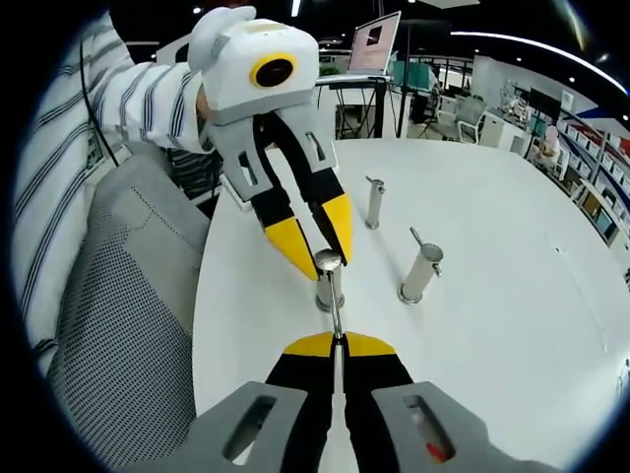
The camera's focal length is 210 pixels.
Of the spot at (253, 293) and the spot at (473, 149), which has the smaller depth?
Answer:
The spot at (253, 293) is nearer.
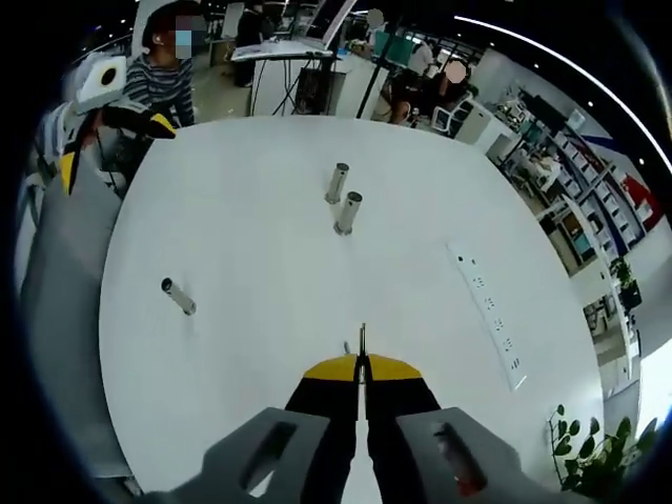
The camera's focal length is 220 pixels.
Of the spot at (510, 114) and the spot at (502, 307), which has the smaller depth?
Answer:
The spot at (502, 307) is nearer.
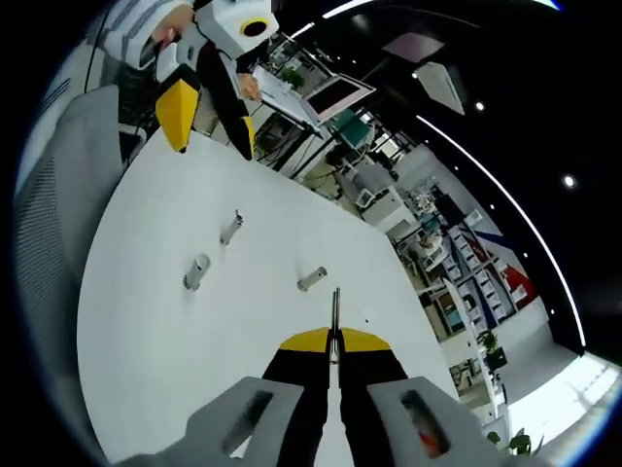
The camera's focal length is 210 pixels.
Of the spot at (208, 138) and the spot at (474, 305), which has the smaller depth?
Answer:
The spot at (208, 138) is nearer.
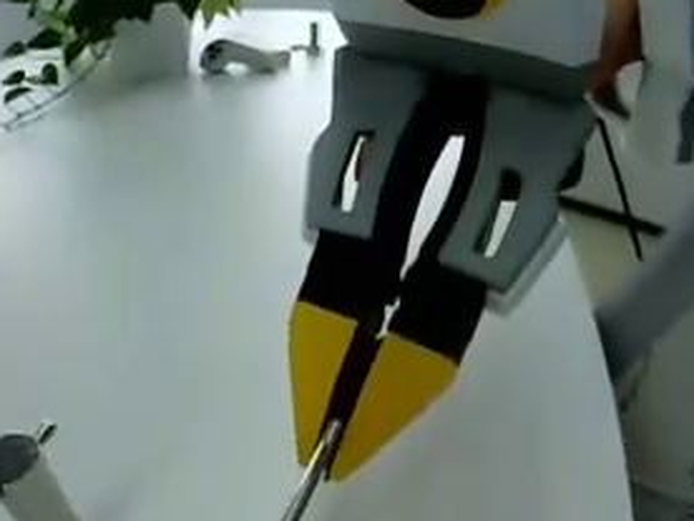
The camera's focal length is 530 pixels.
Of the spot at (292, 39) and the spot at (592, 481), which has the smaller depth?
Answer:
The spot at (592, 481) is nearer.
